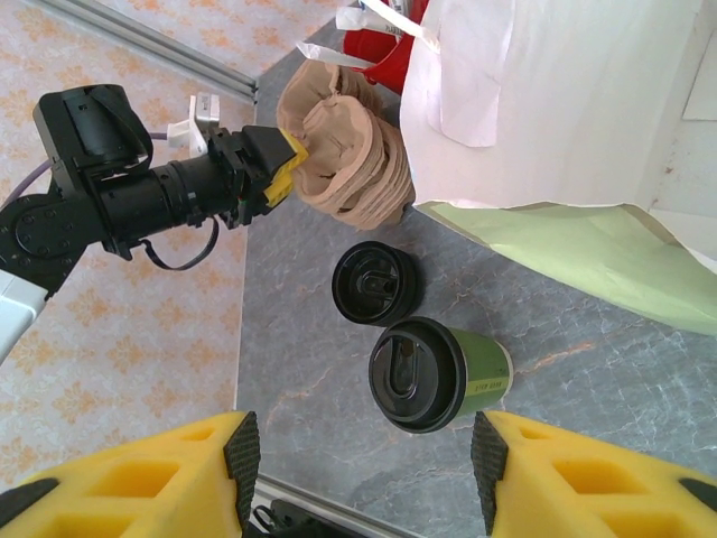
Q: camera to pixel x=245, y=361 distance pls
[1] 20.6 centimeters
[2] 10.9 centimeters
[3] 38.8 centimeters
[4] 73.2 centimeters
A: [4] 73.2 centimeters
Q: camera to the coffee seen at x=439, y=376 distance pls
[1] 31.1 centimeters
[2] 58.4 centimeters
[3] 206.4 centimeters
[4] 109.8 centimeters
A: [1] 31.1 centimeters
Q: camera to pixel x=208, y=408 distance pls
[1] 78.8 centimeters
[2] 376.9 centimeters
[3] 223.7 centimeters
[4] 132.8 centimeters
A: [1] 78.8 centimeters
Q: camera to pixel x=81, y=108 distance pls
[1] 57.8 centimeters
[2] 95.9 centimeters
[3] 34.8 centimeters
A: [3] 34.8 centimeters
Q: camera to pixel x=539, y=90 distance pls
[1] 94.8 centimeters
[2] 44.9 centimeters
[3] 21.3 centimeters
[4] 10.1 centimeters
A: [3] 21.3 centimeters
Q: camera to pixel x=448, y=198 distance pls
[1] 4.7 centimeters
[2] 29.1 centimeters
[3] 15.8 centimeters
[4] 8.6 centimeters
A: [3] 15.8 centimeters
